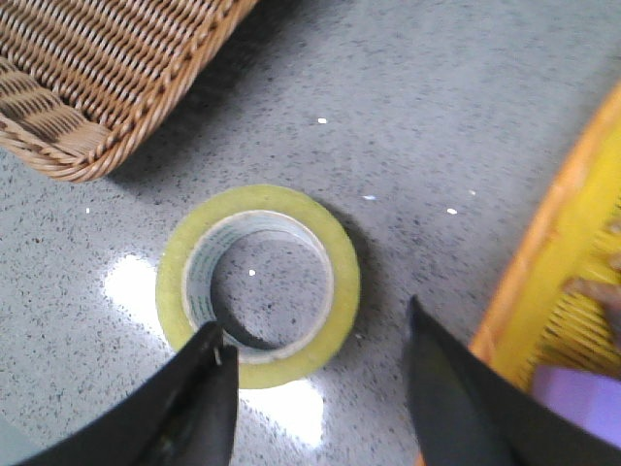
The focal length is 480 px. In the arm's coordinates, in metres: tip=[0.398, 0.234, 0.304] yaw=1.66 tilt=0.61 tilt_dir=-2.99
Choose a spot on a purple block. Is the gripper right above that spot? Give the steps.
Purple block: at (583, 397)
Spot straight below the gripper: (329, 347)
Offset right in the image ~ 0.115 m
Offset up in the image ~ -0.023 m
Image right, in the arm's axes = (cos(yaw), sin(yaw)) = (cos(1.66), sin(1.66)) = (-0.089, 0.996)
Image up, in the arm's axes = (-sin(yaw), cos(yaw)) = (-0.996, -0.089)
Move = offset right * image right + offset up * image up = 0.115 * (-0.089, 0.996) + (-0.023) * (-0.996, -0.089) = (0.013, 0.117) m
Target = tip + move = (0.398, 0.234) + (0.013, 0.117) = (0.411, 0.351) m
Distance to move = sqrt(0.013**2 + 0.117**2) = 0.118 m
Lined up (within 0.02 m)? 0.118 >= 0.02, so no
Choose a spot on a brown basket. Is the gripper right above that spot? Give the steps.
Brown basket: at (95, 72)
Spot straight below the gripper: (329, 347)
Offset right in the image ~ -0.150 m
Offset up in the image ~ 0.179 m
Image right, in the arm's axes = (cos(yaw), sin(yaw)) = (cos(1.66), sin(1.66)) = (-0.089, 0.996)
Image up, in the arm's axes = (-sin(yaw), cos(yaw)) = (-0.996, -0.089)
Move = offset right * image right + offset up * image up = -0.150 * (-0.089, 0.996) + 0.179 * (-0.996, -0.089) = (-0.165, -0.165) m
Target = tip + move = (0.398, 0.234) + (-0.165, -0.165) = (0.233, 0.069) m
Distance to move = sqrt((-0.165)**2 + (-0.165)**2) = 0.233 m
Lined up (within 0.02 m)? 0.233 >= 0.02, so no
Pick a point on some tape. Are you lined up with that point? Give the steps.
Tape: at (240, 213)
Spot straight below the gripper: (329, 347)
Offset right in the image ~ -0.047 m
Offset up in the image ~ 0.072 m
Image right, in the arm's axes = (cos(yaw), sin(yaw)) = (cos(1.66), sin(1.66)) = (-0.089, 0.996)
Image up, in the arm's axes = (-sin(yaw), cos(yaw)) = (-0.996, -0.089)
Move = offset right * image right + offset up * image up = -0.047 * (-0.089, 0.996) + 0.072 * (-0.996, -0.089) = (-0.068, -0.053) m
Target = tip + move = (0.398, 0.234) + (-0.068, -0.053) = (0.330, 0.181) m
Distance to move = sqrt((-0.068)**2 + (-0.053)**2) = 0.086 m
Lined up (within 0.02 m)? 0.086 >= 0.02, so no
